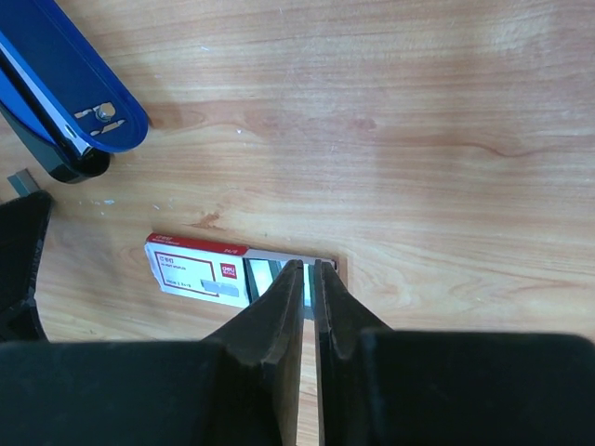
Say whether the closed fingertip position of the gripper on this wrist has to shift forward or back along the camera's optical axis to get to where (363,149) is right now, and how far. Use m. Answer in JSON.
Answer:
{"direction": "forward", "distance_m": 0.031}

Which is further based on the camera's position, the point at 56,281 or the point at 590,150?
the point at 56,281

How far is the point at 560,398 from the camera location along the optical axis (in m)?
0.03

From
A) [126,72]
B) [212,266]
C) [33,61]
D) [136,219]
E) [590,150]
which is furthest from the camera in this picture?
[136,219]

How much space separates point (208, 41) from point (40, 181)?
17.4 centimetres

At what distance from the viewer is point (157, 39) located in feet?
0.63

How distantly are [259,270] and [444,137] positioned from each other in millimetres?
121

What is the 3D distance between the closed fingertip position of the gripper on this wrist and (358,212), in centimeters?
6.1

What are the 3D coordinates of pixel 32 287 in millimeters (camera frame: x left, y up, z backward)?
(157, -38, -239)

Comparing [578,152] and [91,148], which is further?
[91,148]

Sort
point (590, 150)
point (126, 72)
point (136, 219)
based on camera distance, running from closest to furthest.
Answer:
point (590, 150)
point (126, 72)
point (136, 219)

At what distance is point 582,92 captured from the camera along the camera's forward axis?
5.47 inches

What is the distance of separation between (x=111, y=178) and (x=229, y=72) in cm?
11.4

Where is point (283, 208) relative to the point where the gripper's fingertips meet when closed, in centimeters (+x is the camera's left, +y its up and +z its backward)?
(0.6, 2.5, -6.3)

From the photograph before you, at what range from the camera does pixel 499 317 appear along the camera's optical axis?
196mm

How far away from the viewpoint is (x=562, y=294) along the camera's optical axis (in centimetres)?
17.8

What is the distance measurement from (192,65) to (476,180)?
0.462 ft

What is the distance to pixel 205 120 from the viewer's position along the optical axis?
0.20 m

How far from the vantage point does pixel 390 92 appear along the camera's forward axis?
0.537 feet

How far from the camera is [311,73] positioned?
6.77 inches

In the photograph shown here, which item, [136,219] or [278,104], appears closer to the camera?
[278,104]

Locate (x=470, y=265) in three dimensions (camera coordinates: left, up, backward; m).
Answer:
(-0.083, -0.020, -0.188)

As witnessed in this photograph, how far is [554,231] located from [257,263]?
146 millimetres

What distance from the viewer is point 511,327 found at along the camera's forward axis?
0.20m

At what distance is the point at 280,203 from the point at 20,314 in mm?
161

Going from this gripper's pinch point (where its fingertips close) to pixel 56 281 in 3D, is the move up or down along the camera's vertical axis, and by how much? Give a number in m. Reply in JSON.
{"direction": "down", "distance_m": 0.031}

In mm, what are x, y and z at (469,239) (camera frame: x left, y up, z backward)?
(-80, -7, -182)
